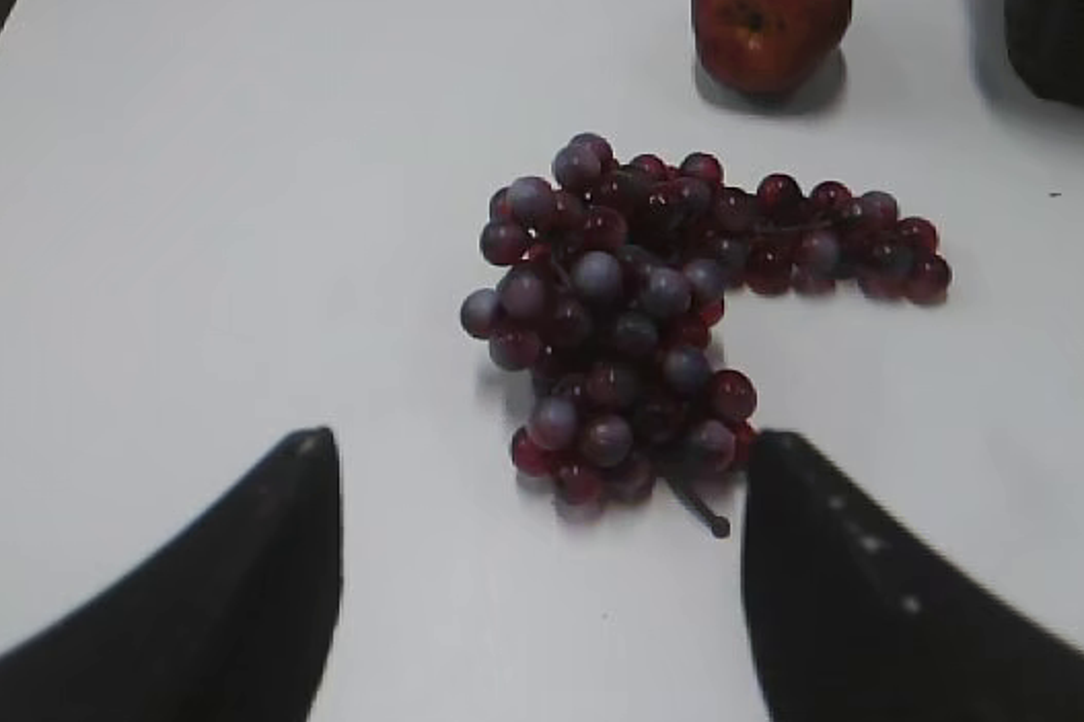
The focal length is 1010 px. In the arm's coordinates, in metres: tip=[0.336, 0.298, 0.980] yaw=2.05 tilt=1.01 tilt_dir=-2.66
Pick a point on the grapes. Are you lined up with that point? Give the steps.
Grapes: at (607, 330)
Where the gripper would land if lowered vertically: below the picture
Error right in the picture ~ 0.025 m
Error up in the picture ~ 0.136 m
Picture right, in the arm's axes = (cos(yaw), sin(yaw)) = (cos(2.05), sin(2.05)) = (-0.461, 0.887)
Picture up, in the arm's axes = (-sin(yaw), cos(yaw)) = (-0.887, -0.461)
Move = error right * picture right + error up * picture up = 0.025 * (-0.461, 0.887) + 0.136 * (-0.887, -0.461) = (-0.132, -0.041) m
Goal = tip + move = (0.336, 0.298) + (-0.132, -0.041) = (0.204, 0.257) m
Distance to move = sqrt((-0.132)**2 + (-0.041)**2) = 0.138 m
Lined up (within 0.02 m)? 0.138 >= 0.02, so no
